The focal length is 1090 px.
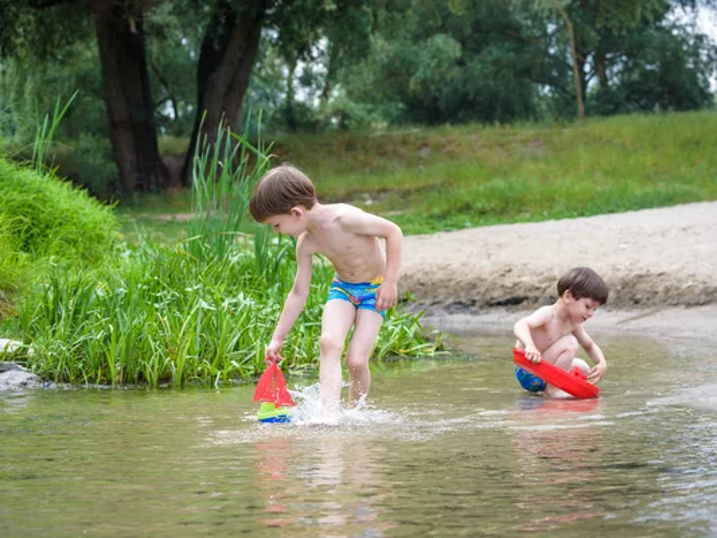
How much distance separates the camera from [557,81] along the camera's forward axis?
3816 cm

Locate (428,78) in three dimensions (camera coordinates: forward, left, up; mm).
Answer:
(34251, -2200, 5986)

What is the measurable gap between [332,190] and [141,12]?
5.30m

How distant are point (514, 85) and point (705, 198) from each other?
2084cm

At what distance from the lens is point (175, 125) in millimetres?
37184

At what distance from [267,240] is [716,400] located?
408 centimetres

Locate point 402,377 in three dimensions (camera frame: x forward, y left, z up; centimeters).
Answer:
(693, -28, -69)

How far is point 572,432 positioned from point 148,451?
68.3 inches

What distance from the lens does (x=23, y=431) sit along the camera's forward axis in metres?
4.85

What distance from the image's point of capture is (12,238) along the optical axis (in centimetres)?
883

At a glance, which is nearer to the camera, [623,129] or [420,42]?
[623,129]

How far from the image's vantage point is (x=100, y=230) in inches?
383

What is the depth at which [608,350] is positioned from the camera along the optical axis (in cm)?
813

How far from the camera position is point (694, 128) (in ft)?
71.2

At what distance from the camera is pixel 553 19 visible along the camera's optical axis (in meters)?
36.2

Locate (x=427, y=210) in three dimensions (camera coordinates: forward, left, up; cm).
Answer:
(1777, -112, 95)

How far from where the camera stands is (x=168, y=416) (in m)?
5.32

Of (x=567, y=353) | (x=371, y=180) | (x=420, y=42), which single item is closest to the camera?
(x=567, y=353)

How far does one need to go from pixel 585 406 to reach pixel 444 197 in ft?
42.6

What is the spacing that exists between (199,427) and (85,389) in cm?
187

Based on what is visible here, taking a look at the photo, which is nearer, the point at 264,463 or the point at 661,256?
the point at 264,463

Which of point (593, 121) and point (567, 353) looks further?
point (593, 121)

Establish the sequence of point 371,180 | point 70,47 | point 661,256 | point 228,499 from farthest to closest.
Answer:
point 70,47 → point 371,180 → point 661,256 → point 228,499
